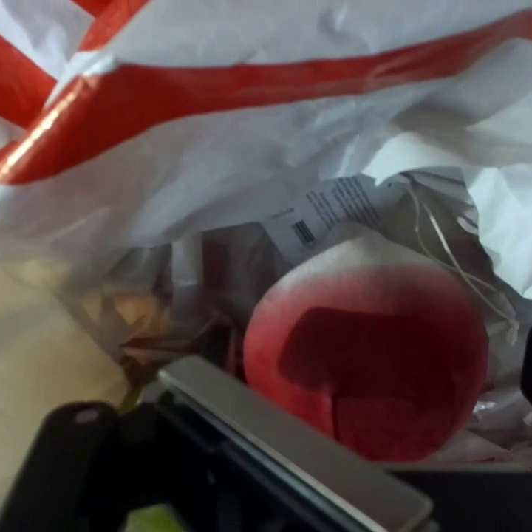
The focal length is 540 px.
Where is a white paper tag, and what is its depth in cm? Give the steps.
Pixel: (343, 200)
Edges: (272, 240), (394, 184)
Size in pixels = sqrt((394 - 272)^2 + (240 - 184)^2) = 134 px
Physical size: about 4.8 cm
Depth = focal length * physical size / size in pixels = 540 * 4.8 / 134 = 19.3 cm
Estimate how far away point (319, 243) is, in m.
0.20
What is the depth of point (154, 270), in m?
0.20
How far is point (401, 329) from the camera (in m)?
0.15
